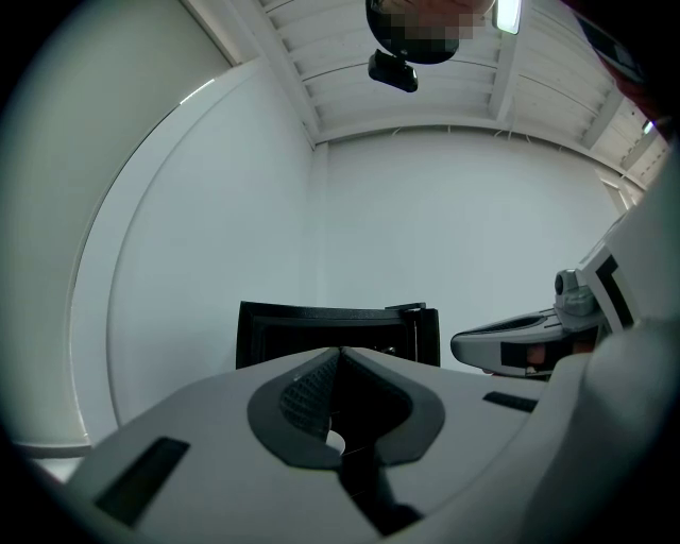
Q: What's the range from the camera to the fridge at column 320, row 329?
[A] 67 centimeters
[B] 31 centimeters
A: B
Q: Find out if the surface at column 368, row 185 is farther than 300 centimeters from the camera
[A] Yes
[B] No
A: B
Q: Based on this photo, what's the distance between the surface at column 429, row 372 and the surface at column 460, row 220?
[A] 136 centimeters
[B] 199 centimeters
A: A
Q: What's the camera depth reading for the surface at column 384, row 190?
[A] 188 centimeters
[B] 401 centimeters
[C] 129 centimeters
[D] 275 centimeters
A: C
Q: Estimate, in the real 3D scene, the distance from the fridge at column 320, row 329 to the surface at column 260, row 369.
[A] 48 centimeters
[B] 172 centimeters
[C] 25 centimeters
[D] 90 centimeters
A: C
